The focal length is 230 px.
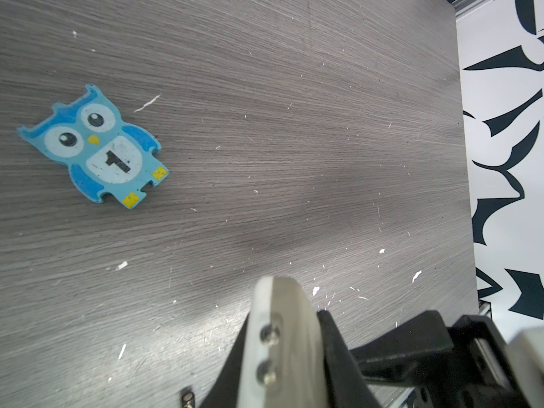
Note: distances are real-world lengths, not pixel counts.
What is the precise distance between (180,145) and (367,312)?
31.0 centimetres

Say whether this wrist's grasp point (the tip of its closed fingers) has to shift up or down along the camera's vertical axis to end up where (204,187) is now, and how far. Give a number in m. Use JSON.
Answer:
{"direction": "up", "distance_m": 0.062}

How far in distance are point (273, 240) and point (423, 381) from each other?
0.154 metres

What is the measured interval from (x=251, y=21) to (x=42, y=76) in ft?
0.588

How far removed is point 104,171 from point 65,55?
80 mm

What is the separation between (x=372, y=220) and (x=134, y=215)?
11.58 inches

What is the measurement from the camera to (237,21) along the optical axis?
0.224m

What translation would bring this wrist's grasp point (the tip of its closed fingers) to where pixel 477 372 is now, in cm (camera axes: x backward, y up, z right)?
(-2.6, -4.0, 10.8)

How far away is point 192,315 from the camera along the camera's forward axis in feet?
0.659

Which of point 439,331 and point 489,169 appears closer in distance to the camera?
point 439,331

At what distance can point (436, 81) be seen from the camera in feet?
1.493

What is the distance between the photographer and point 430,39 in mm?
447

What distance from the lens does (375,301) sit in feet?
1.077

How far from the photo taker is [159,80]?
0.188 meters

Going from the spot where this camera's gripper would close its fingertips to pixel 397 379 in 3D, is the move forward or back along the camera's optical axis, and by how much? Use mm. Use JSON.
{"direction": "forward", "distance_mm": 49}

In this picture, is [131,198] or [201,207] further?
[201,207]

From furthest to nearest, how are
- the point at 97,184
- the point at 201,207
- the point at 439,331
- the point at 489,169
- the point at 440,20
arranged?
the point at 489,169, the point at 440,20, the point at 201,207, the point at 97,184, the point at 439,331

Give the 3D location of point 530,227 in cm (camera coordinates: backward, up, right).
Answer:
(-48.6, -5.2, 59.6)

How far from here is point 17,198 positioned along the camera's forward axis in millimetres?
150

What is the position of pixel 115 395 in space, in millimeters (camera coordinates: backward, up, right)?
(-174, -126, -110)

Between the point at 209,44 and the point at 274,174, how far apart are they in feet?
0.421

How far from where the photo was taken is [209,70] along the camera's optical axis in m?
0.209

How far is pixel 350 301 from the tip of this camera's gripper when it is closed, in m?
0.239

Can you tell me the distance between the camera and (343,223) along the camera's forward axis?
0.298m

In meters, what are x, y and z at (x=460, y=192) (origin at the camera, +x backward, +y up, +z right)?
(-0.501, 0.025, 0.438)

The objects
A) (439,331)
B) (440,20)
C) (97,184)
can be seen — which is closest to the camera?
(439,331)
